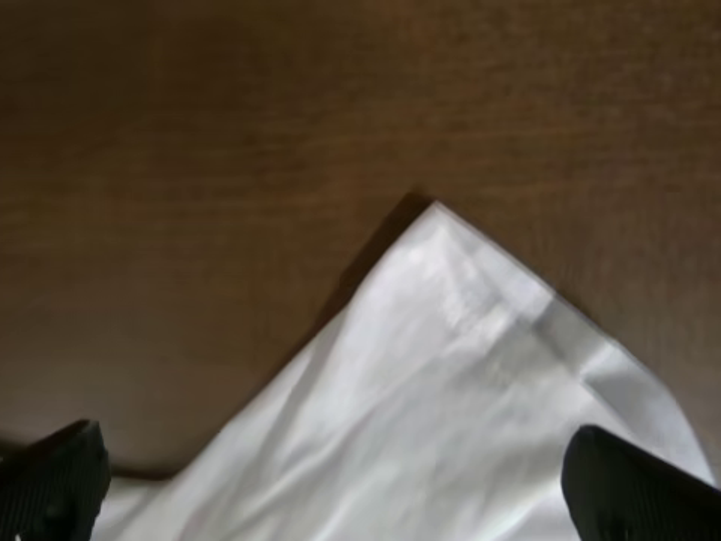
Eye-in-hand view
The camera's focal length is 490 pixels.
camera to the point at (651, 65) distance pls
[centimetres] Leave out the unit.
19.2

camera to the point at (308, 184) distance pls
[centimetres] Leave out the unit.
20.9

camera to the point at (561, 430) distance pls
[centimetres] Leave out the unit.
20.5

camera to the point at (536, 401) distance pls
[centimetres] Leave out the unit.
20.4

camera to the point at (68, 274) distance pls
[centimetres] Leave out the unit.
22.5

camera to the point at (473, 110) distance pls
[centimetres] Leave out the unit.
20.0

